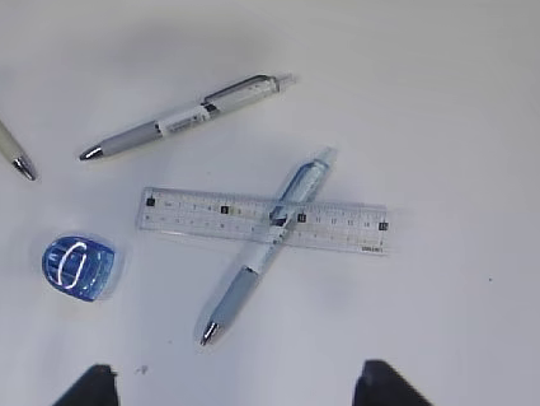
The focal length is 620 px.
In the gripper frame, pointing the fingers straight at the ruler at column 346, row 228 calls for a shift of 76 mm to the right and 76 mm down.
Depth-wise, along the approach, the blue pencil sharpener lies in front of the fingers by 248 mm.
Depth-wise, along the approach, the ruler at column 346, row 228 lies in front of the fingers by 259 mm.
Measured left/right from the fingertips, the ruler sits 76 mm to the right.
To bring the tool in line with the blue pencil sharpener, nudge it left.
